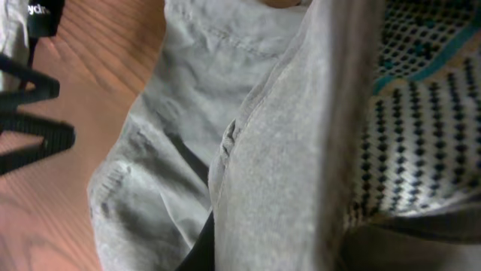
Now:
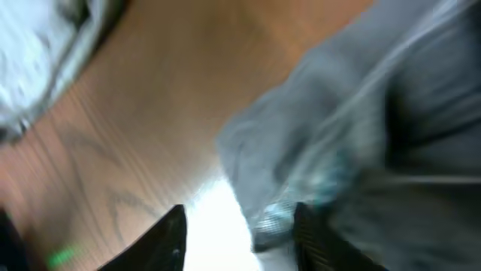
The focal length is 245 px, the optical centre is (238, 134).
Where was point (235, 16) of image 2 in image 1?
[95, 82]
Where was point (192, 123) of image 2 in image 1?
[76, 167]
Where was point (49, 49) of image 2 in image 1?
out of view
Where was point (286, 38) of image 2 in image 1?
[127, 91]
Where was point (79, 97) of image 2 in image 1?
out of view
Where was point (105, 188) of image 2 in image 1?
[20, 236]
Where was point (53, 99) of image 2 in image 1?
out of view
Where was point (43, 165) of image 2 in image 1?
out of view
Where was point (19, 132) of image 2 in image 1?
out of view
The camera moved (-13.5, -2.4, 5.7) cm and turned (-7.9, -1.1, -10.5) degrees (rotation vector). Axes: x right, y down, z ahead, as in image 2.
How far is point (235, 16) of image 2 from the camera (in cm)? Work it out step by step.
Same point in image 1: (95, 82)
Lens distortion: small
Without the rotation = (95, 82) rotated by (7.9, 1.1, 10.5) degrees = (110, 20)
Parallax in x = 110 − 235 = -125 px
Pixels from centre = 110 − 238 = -128 px
Depth = (focal length × move right − pixels from centre × move ahead) / parallax = (245 × (-13.5) − (-128) × 5.7) / (-125) = (-3307.5 − (-729.6)) / (-125) = -2577.9 / (-125) = 20.6 cm
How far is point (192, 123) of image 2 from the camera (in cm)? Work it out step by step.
Same point in image 1: (76, 167)
Lens distortion: small
Without the rotation = (76, 167) rotated by (7.9, 1.1, 10.5) degrees = (83, 104)
Parallax in x = 83 − 192 = -109 px
Pixels from centre = 83 − 238 = -155 px
Depth = (focal length × move right − pixels from centre × move ahead) / parallax = (245 × (-13.5) − (-155) × 5.7) / (-109) = (-3307.5 − (-883.5)) / (-109) = -2424 / (-109) = 22.2 cm
